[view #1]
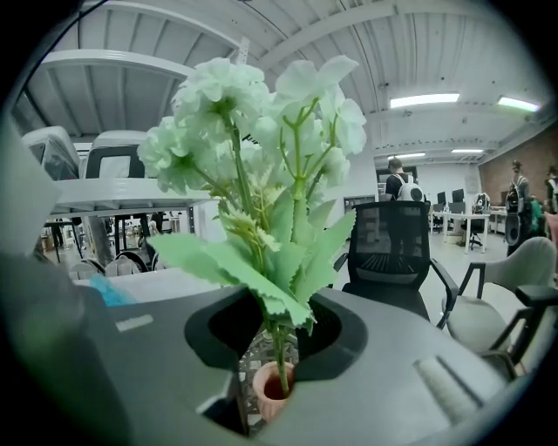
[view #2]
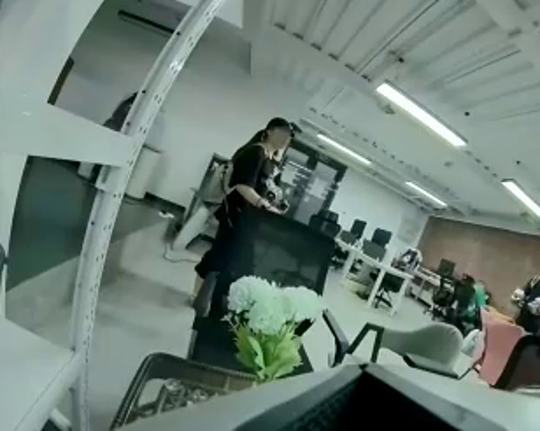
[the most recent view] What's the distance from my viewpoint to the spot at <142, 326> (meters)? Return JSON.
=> {"result_m": 1.60}
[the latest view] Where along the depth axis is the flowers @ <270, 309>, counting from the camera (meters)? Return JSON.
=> {"result_m": 0.31}
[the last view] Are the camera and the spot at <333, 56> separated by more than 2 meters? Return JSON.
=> {"result": true}
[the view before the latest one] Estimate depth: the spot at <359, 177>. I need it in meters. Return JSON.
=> {"result_m": 3.40}
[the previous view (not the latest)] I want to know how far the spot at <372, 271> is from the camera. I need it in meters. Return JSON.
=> {"result_m": 0.68}
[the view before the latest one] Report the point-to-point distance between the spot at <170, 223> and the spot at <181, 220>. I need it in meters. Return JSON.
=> {"result_m": 1.10}
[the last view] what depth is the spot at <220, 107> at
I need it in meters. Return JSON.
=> {"result_m": 4.16}
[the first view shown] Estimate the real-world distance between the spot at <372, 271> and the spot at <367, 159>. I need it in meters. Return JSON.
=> {"result_m": 3.84}
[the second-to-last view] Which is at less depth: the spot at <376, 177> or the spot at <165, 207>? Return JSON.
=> {"result": "spot at <165, 207>"}
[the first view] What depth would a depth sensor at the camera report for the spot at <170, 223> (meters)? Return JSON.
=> {"result_m": 4.22}
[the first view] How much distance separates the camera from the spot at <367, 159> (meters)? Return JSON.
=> {"result_m": 3.24}
